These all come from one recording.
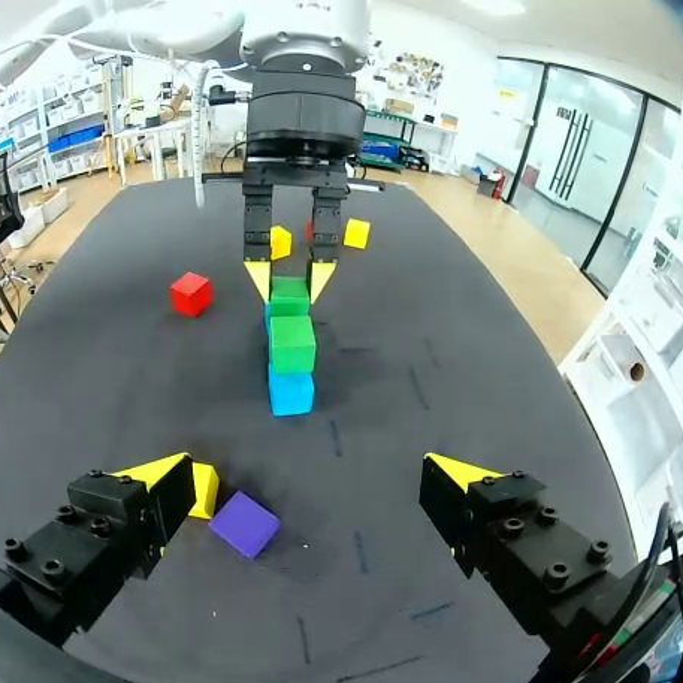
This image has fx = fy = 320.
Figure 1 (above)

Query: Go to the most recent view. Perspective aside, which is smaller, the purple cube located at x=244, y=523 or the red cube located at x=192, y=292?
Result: The purple cube
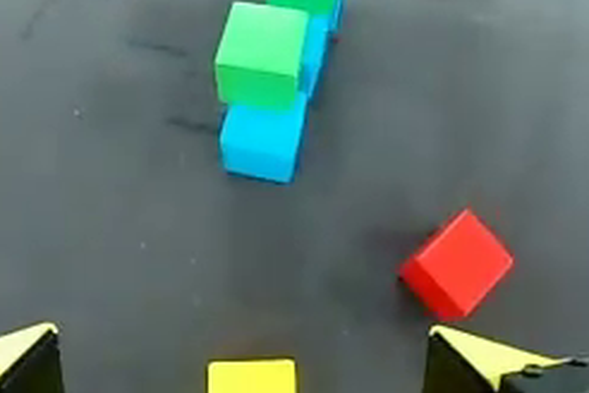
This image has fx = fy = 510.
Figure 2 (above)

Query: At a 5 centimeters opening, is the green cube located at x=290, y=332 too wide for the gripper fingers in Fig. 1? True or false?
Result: False
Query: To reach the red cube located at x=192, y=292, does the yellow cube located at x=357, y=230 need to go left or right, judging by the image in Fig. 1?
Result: Left
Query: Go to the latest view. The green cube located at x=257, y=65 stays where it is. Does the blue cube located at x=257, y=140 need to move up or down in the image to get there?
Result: Up
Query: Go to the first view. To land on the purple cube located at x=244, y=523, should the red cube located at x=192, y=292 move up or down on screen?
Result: Down
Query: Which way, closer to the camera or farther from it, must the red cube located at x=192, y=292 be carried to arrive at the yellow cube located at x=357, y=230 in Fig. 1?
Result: Farther
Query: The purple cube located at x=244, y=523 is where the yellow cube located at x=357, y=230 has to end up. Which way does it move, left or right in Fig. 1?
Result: Left
